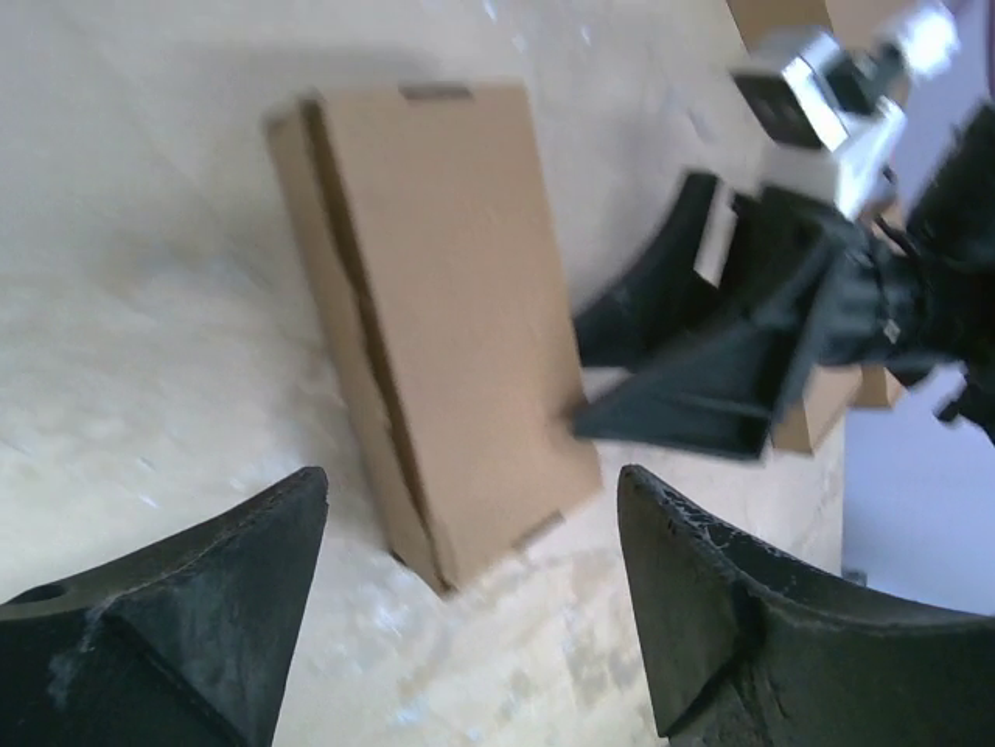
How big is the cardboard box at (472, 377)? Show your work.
Actual span ≈ 17.5 cm
Edges: (387, 87), (521, 541)
Span in pixels = √((521 − 387)² + (541 − 87)²) = 473 px
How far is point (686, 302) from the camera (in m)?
0.300
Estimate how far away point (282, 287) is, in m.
0.231
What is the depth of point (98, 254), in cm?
19.0
